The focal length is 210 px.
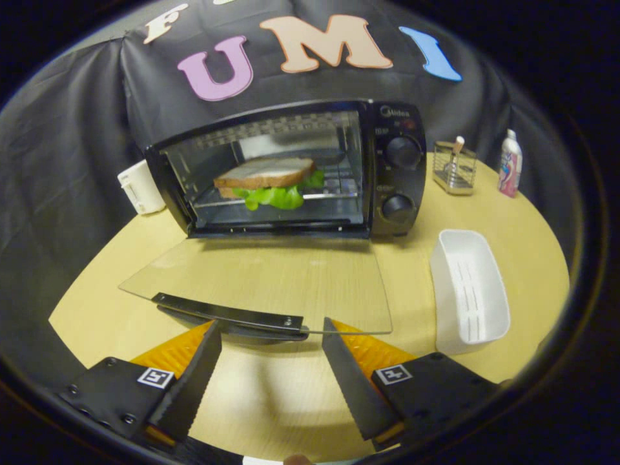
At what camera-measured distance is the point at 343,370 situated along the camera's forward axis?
3.52 inches

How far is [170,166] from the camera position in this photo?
0.752 ft

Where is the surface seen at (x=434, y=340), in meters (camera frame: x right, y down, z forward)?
(0.137, 0.123, 0.165)

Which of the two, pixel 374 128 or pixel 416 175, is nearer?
pixel 374 128

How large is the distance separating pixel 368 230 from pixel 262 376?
220mm

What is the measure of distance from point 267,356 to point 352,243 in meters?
0.190

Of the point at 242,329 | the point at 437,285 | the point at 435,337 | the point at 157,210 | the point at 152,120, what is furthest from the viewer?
the point at 152,120

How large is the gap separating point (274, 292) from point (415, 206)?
0.202 meters

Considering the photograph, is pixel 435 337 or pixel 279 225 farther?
pixel 279 225

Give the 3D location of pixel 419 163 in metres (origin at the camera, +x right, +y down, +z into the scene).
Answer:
(0.117, -0.082, 0.189)

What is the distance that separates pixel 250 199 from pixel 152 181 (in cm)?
37.8

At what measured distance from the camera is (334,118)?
183 mm

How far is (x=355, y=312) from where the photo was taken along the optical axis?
0.659 ft

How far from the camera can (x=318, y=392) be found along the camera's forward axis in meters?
0.137

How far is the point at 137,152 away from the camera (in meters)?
0.609

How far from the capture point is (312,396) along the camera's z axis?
0.438 feet

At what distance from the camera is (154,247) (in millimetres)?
334

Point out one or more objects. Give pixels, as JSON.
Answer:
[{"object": "wooden table", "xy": [527, 258]}, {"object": "toaster oven", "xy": [289, 169]}]
